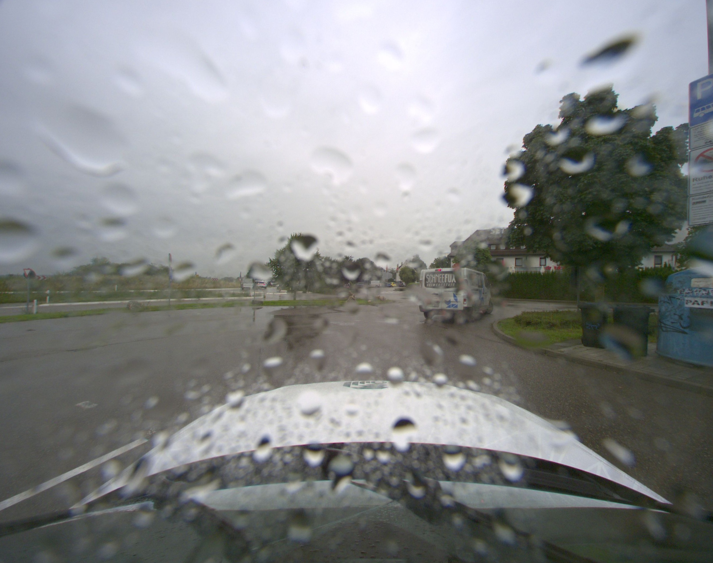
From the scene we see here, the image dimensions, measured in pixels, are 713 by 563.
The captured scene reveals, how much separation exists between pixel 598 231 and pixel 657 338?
12.3ft

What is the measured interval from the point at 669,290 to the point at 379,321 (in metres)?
7.13

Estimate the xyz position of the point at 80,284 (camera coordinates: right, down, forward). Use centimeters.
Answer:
(-3936, 66, 3732)

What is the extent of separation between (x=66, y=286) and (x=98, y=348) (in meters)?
45.3

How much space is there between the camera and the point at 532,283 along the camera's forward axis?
94.0 ft

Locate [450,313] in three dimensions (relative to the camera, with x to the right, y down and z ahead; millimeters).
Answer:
(3120, 1172, 9372)

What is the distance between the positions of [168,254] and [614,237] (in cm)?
1843

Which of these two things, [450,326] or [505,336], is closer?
[505,336]

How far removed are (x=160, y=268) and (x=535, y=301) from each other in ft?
224

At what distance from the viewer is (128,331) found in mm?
7927

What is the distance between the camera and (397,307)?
15.4 meters

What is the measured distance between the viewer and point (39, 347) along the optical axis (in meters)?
6.11

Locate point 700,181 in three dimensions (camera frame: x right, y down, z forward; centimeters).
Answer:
(662, -191, 521)

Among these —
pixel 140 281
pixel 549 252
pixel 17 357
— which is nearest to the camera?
pixel 17 357

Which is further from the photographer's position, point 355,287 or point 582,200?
point 355,287

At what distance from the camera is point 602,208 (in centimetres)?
763

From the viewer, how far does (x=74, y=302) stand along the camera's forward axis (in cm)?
2413

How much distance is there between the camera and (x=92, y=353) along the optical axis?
222 inches

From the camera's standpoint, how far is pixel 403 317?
10798mm

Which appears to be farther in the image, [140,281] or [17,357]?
[140,281]

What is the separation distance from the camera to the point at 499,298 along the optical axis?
30.5 meters

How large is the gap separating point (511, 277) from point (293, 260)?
23897 millimetres

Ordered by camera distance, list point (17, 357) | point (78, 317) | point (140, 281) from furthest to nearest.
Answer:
point (140, 281) → point (78, 317) → point (17, 357)
